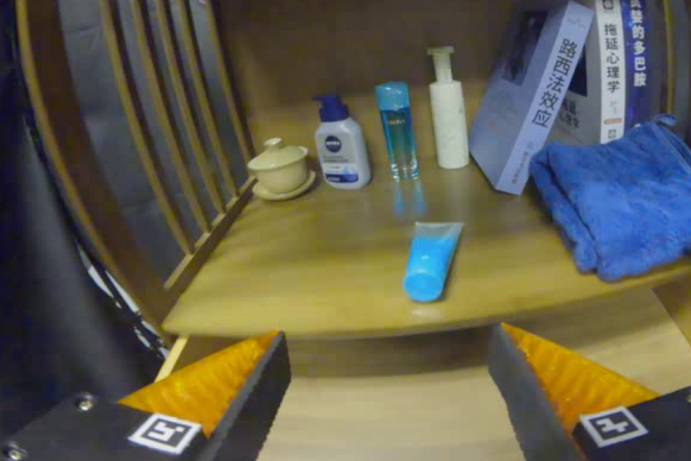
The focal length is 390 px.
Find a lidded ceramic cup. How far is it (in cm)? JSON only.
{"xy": [280, 169], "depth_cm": 48.6}
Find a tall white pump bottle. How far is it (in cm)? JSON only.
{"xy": [449, 108], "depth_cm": 49.9}
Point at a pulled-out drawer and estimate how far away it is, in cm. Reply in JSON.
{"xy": [384, 447], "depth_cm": 27.5}
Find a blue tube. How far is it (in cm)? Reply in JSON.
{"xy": [431, 261], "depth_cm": 28.9}
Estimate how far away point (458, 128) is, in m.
0.513
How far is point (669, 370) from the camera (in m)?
0.278
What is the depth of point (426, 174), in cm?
53.2
